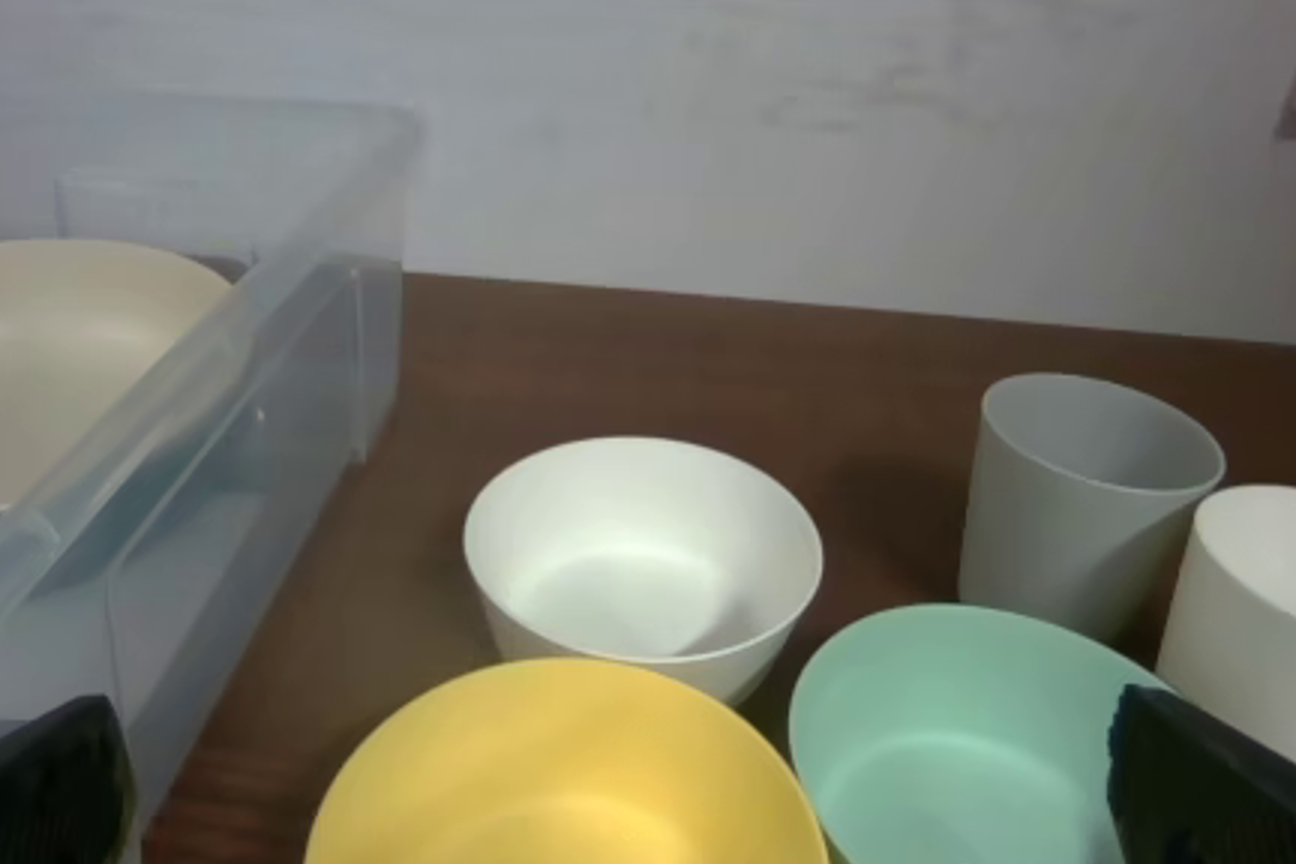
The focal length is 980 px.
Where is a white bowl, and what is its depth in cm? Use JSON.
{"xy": [643, 547], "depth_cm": 38.0}
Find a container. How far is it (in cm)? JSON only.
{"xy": [103, 601], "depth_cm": 21.6}
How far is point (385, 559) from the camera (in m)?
0.383
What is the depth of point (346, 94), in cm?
58.2
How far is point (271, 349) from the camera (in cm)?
28.3
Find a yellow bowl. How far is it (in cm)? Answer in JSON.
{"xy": [562, 802], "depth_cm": 27.9}
